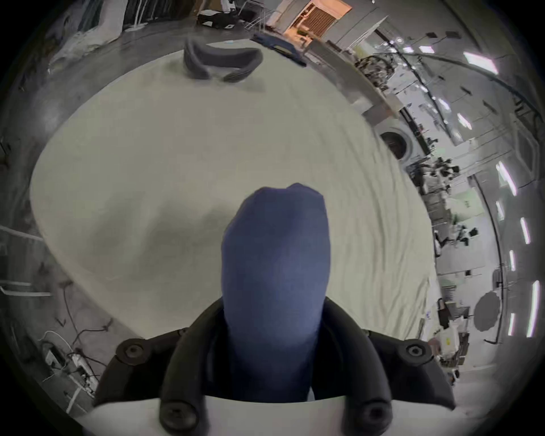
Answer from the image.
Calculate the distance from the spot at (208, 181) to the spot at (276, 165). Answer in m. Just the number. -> 0.13
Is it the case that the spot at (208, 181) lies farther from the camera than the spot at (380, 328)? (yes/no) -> No.
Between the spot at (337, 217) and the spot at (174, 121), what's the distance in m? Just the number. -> 0.36
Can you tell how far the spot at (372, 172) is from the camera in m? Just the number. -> 0.51
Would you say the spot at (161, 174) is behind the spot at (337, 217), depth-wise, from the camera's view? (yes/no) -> No.
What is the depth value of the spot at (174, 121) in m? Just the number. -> 0.20
